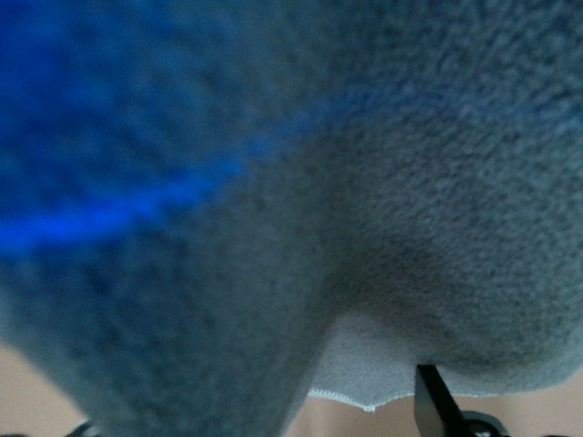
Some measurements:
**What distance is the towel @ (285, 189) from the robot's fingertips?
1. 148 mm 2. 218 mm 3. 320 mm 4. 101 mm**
4. 101 mm

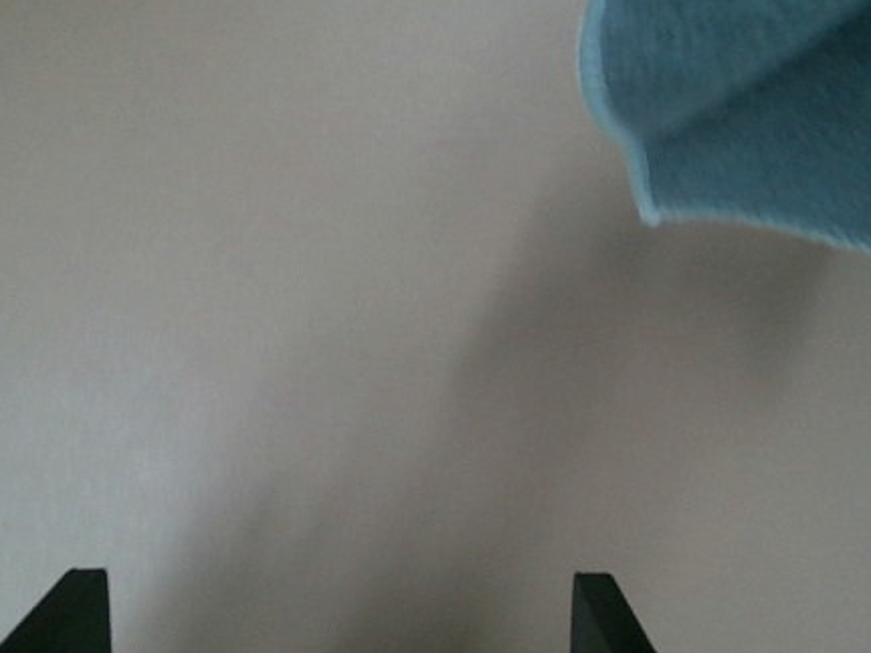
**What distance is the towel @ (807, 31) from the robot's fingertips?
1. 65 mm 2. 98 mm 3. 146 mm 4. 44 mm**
3. 146 mm

